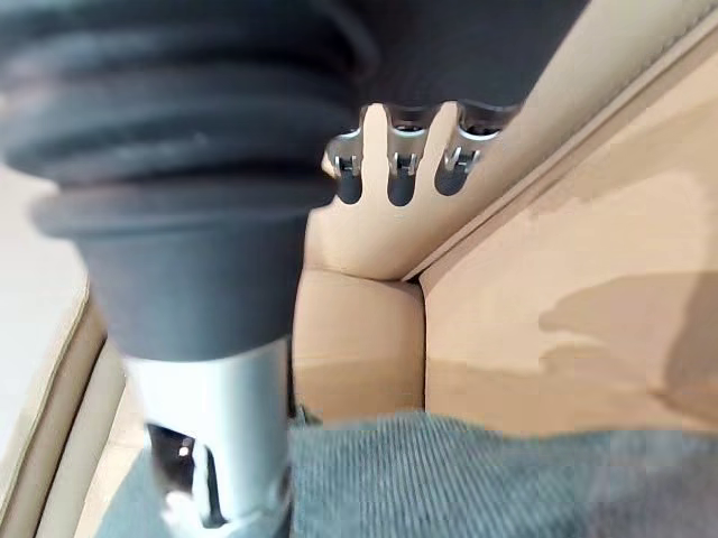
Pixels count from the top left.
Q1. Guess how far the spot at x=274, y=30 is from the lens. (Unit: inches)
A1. 1.7 inches, roughly.

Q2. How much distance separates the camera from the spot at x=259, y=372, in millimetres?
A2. Close to 62 millimetres.

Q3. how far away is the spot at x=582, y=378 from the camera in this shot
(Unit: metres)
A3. 0.178 metres or so.

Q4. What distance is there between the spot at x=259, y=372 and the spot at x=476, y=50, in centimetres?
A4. I'd say 7.3 centimetres.

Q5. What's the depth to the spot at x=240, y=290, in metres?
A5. About 0.057 metres.

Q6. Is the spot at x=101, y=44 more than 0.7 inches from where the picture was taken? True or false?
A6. True.

